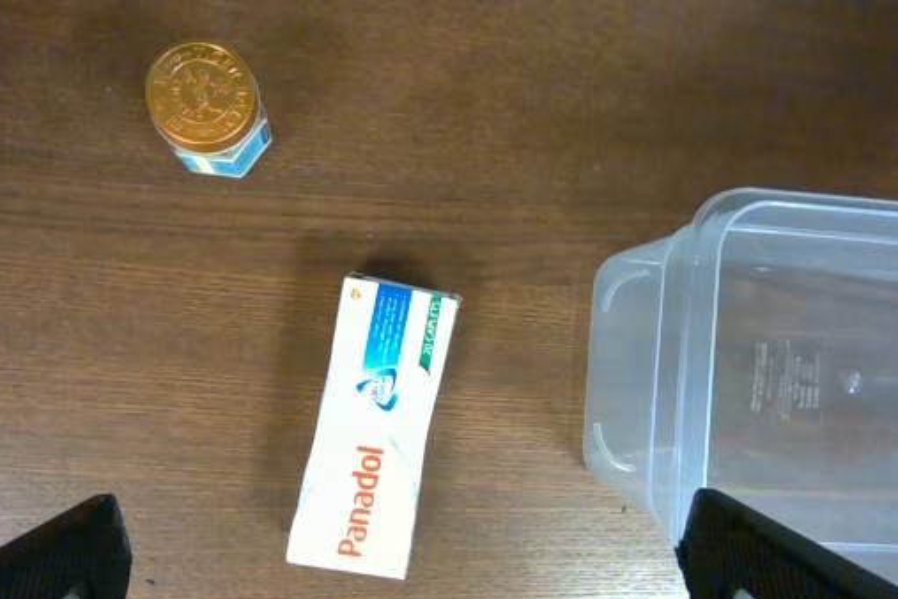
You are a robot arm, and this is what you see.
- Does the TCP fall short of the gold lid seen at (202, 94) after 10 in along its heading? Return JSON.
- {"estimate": false}
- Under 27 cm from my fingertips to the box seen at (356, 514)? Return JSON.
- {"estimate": true}
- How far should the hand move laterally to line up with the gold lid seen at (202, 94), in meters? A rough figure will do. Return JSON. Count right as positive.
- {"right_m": -0.08}
